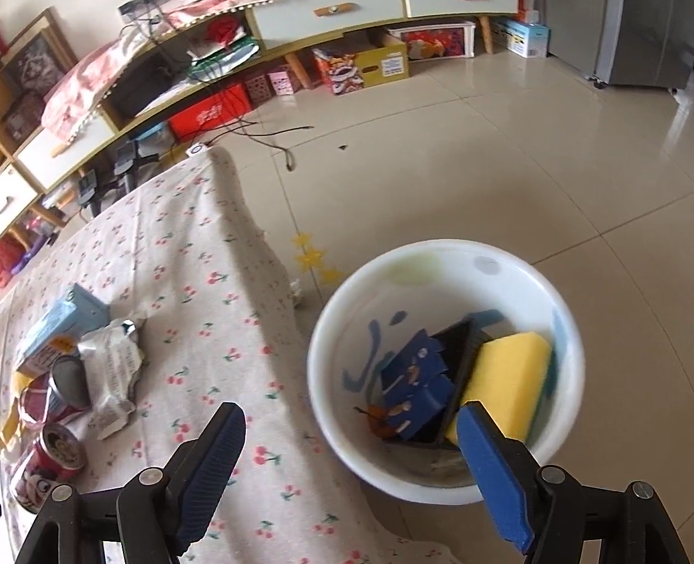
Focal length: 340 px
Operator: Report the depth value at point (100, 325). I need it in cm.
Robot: 25.4
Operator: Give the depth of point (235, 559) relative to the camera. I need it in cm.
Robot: 15.0
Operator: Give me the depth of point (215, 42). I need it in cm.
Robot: 84.2
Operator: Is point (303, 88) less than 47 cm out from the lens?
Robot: No
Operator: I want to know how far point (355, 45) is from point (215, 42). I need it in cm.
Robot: 46.6
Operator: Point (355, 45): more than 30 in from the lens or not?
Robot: Yes
